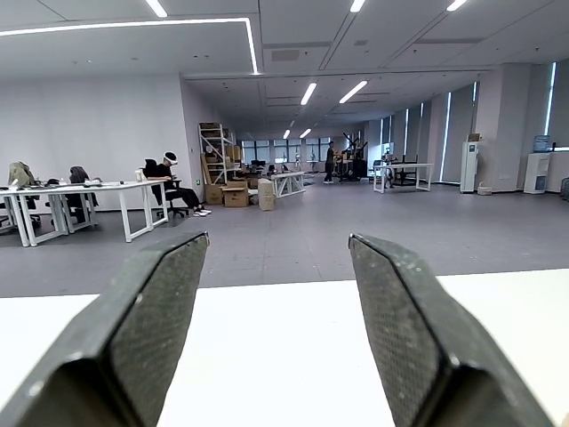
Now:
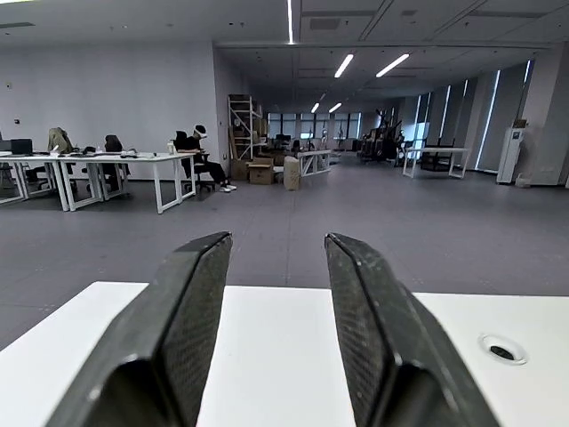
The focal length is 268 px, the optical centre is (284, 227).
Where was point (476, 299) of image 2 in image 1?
hidden
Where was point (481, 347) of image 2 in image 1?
hidden
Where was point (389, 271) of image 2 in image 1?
on the gripper
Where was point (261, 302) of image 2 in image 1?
hidden
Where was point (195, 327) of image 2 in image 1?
on the gripper
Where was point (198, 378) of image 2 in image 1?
on the gripper
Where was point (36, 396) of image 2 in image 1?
out of view
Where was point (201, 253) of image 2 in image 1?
on the gripper
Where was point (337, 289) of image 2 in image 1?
on the gripper
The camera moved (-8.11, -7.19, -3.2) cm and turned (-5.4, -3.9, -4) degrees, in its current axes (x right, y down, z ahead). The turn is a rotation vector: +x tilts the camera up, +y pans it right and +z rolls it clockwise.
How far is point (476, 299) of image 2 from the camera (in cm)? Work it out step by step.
Match in image 1: hidden, so can't triangulate
Depth by eye: about 48.2 cm
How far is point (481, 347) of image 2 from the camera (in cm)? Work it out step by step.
Match in image 1: hidden, so can't triangulate
Depth by eye: about 37.4 cm
